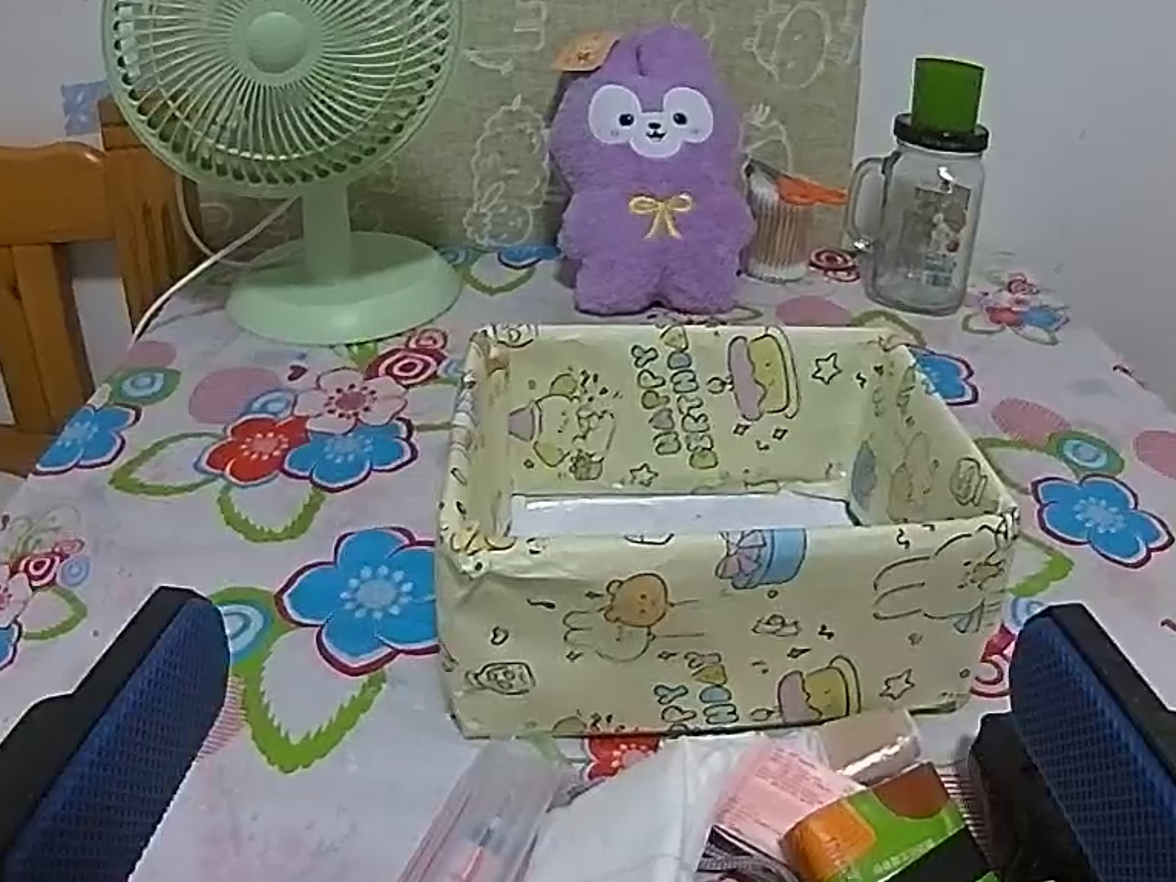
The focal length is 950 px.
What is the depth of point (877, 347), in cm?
42.8
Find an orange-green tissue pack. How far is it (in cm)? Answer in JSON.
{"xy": [890, 844], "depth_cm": 24.2}
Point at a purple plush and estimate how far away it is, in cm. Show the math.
Location: (652, 177)
Edge pixels: (555, 183), (744, 164)
Span in pixels = √((744 - 555)² + (183 - 164)²) = 190 px
Actual span ≈ 14.0 cm
Distance from the camera = focal length × actual span / span in pixels = 950 × 14.0 / 190 = 70.0 cm
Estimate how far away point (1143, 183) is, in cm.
81.6
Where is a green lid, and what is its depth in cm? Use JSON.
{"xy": [949, 98], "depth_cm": 63.3}
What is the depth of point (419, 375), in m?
0.581
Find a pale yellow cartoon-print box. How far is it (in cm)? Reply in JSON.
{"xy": [713, 575], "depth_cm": 28.8}
